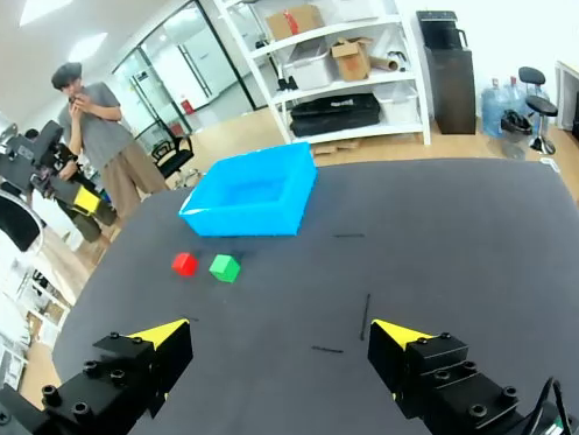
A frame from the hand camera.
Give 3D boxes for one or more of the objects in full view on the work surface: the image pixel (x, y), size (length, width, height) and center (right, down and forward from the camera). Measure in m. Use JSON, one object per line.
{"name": "green cube", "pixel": [226, 268], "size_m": [0.035, 0.033, 0.027], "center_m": [-0.098, 0.081, 0.366]}

